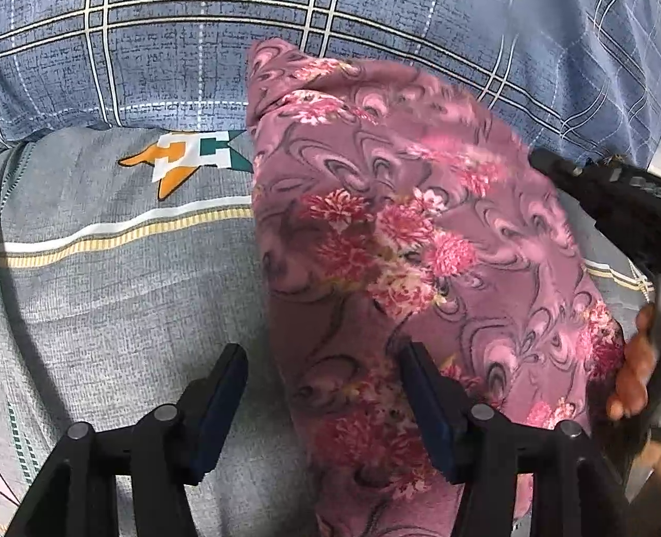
**Question:** Is the spot at x=319, y=22 set back farther from the camera than the spot at x=429, y=378? (yes/no)
**Answer:** Yes

**Question:** what is distance of the spot at x=242, y=170 to the camera
Use centimeters.
**Answer:** 20.6

**Question:** Range to the spot at x=94, y=207 (centimeters)?
**Answer:** 16.4

**Question:** what's the real distance the spot at x=160, y=201 to the spot at x=94, y=207
Use centimeters.
**Answer:** 4.9

**Question:** Given the spot at x=160, y=201 and the spot at x=257, y=368, return the one closer to the camera.
**Answer:** spot at x=257, y=368

**Question:** From the viewpoint of this shot, is the spot at x=85, y=214 under 26 cm away? (yes/no)
**Answer:** Yes

**Question:** How far is the spot at x=257, y=368 away from the spot at x=242, y=170 (centimeters)?
**Answer:** 13.1

**Question:** The spot at x=319, y=22 from the spot at x=85, y=214, distance (centimeters)?
**Answer:** 20.1

